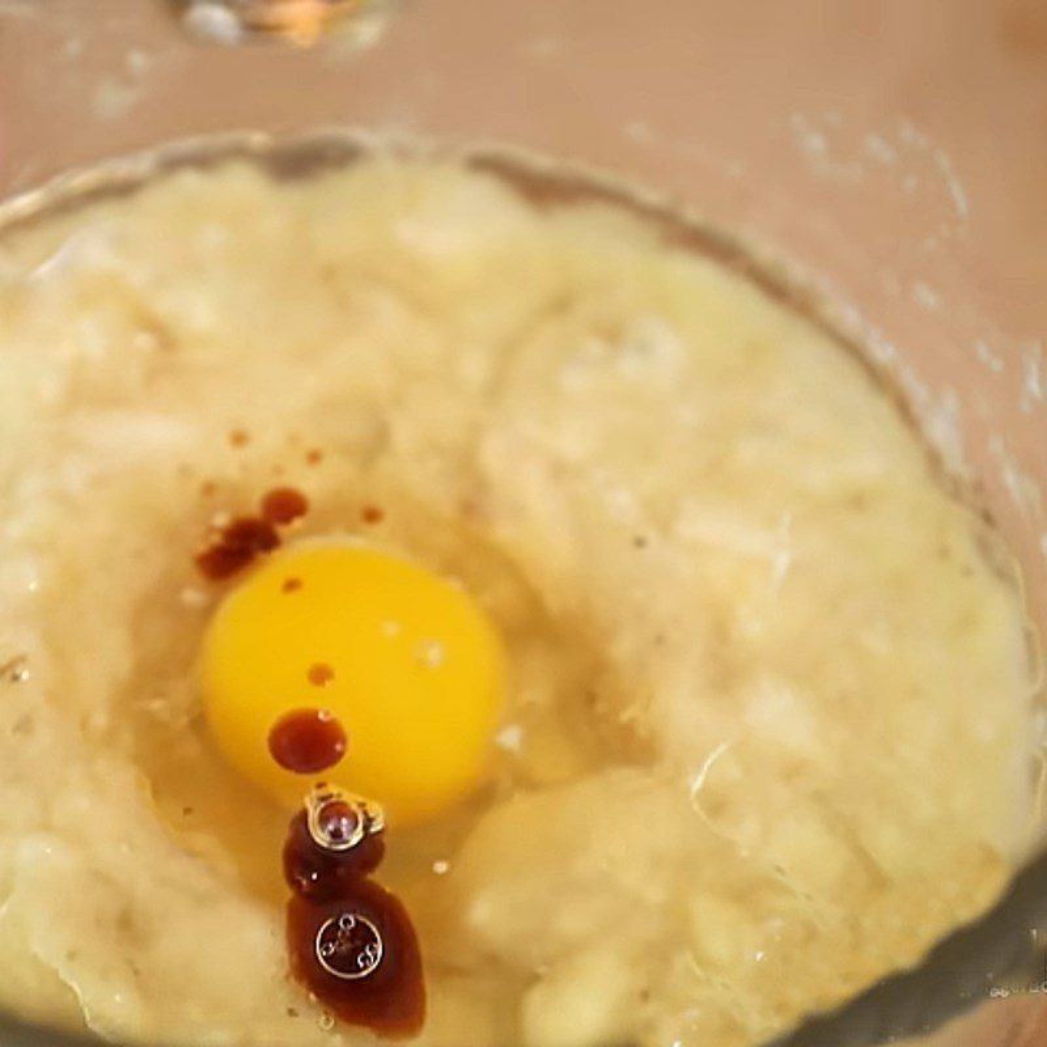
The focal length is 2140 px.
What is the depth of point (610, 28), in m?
0.344
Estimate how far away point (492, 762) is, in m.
0.282
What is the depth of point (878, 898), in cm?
26.5
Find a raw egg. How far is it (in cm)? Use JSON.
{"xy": [356, 674], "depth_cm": 27.4}
